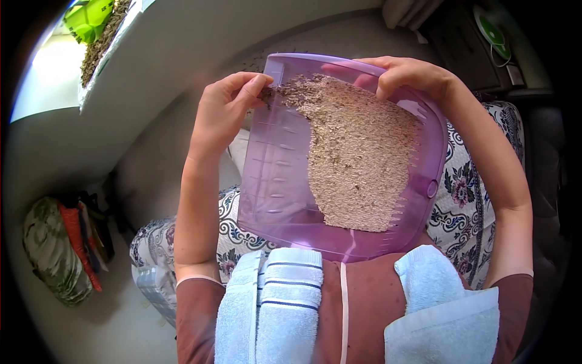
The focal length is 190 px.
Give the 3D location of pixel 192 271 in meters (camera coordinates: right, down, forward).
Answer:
(-0.147, 0.124, 0.248)

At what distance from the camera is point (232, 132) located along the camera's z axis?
0.191 meters

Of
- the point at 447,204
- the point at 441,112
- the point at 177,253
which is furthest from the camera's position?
the point at 447,204

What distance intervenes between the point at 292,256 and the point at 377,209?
0.146 meters

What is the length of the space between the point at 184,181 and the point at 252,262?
0.136m

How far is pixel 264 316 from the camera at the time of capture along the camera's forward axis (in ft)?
0.469

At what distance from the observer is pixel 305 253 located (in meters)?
0.193

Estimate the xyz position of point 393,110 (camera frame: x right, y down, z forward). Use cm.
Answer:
(14.3, -11.0, 20.2)

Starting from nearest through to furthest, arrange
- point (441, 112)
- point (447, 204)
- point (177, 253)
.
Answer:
point (441, 112) < point (177, 253) < point (447, 204)

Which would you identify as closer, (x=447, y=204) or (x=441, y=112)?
(x=441, y=112)

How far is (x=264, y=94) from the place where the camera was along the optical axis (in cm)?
21.8

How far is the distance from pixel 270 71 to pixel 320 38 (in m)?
0.802

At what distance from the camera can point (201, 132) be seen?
6.94 inches

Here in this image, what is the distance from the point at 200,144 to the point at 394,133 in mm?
240

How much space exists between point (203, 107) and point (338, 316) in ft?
0.830

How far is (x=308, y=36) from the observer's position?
0.702m

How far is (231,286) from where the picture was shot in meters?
0.207

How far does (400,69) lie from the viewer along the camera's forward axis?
132mm

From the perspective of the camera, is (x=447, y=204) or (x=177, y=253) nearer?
(x=177, y=253)

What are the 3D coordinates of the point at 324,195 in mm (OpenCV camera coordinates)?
(54, 5, 267)

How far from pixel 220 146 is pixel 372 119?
19.1 centimetres

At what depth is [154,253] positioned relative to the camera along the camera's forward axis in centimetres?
65.8
